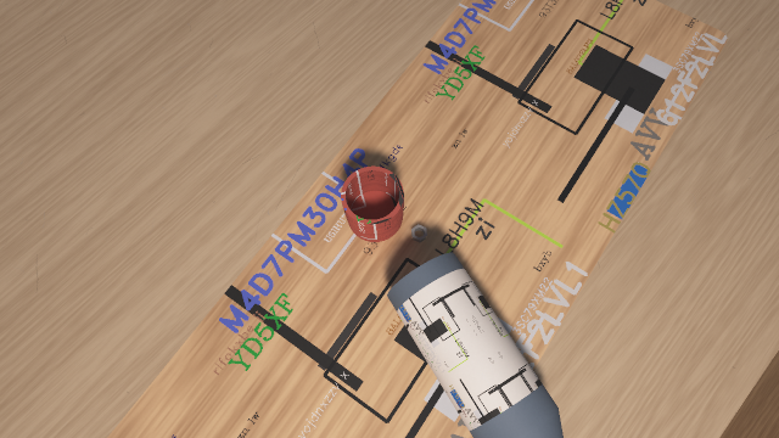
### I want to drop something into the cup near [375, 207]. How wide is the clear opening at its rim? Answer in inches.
about 1.7 inches

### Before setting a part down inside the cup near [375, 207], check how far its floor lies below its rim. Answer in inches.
about 1.6 inches

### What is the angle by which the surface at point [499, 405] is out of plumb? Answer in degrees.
about 75°

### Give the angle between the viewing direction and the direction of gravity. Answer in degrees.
about 21°

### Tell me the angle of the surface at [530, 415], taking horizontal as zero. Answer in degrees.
about 11°

